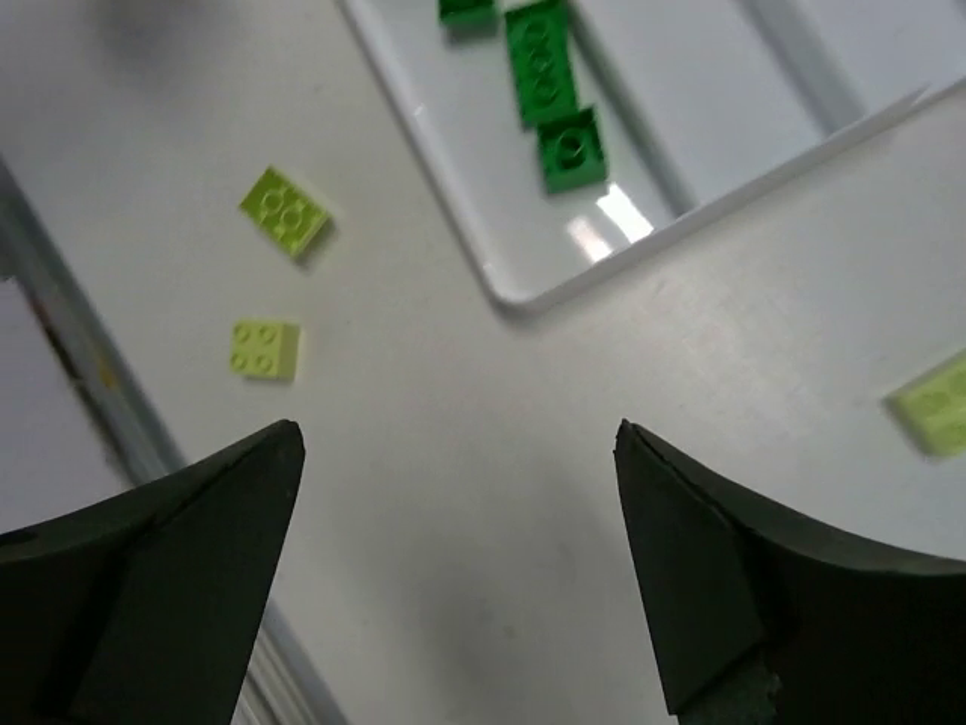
Looking from the camera, where would a wedge on the small dark green lego @ (568, 139) stop it from drifting sideways into the small green brick @ (263, 343), left or right?

left

After the small dark green lego @ (568, 139) and the small green brick @ (263, 343) trade places, the small green brick @ (263, 343) ends up on which side of where it started in the image, right or left?

right

